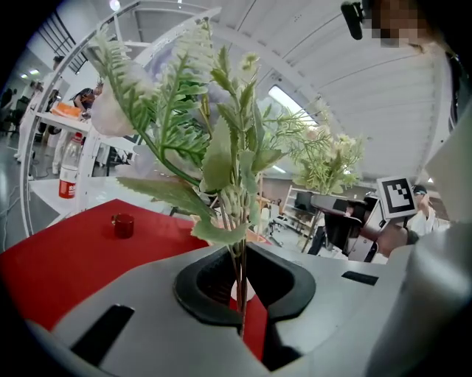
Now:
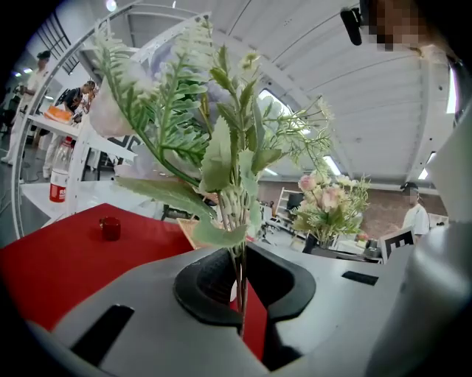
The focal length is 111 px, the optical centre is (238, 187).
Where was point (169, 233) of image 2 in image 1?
[183, 230]
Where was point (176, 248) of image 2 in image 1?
[189, 245]
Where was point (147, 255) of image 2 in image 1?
[161, 253]
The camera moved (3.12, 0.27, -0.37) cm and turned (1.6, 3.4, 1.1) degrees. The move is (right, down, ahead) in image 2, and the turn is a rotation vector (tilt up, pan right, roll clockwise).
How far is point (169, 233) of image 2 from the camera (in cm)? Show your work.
Same point in image 1: (183, 230)
Lens distortion: too large to triangulate
Depth by eye ≈ 38.6 cm
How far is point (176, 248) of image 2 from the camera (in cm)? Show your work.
Same point in image 1: (189, 245)
Lens distortion: too large to triangulate
Depth by eye ≈ 31.1 cm
